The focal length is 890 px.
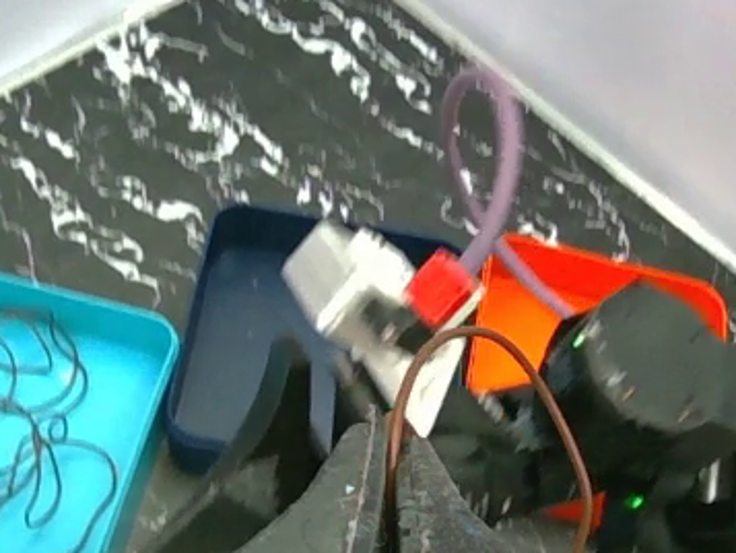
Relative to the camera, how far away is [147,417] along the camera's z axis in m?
0.543

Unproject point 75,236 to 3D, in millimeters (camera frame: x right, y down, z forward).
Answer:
(-216, -29, 670)

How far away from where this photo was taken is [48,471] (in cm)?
56.7

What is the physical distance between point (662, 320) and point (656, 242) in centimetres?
45.6

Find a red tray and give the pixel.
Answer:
[596,283]

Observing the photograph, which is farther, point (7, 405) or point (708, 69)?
point (708, 69)

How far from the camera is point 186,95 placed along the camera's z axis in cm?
75.9

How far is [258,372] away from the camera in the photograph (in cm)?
63.0

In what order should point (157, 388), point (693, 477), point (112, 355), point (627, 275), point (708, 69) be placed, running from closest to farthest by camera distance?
point (693, 477), point (157, 388), point (112, 355), point (627, 275), point (708, 69)

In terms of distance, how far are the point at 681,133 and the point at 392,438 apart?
2.334 ft

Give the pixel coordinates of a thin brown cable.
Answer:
[473,333]

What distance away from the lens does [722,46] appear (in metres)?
0.699

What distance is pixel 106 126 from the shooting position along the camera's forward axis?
72.9cm

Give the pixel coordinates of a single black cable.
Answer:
(42, 465)

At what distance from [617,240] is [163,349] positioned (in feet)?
1.256

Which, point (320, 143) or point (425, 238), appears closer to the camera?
point (425, 238)

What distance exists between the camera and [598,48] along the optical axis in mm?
782

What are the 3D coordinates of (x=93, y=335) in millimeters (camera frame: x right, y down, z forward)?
(-188, 41, 619)

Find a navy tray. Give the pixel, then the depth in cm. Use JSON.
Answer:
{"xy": [236, 362], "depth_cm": 63.1}

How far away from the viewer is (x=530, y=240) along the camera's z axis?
2.221 feet

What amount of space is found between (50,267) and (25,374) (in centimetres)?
9.0
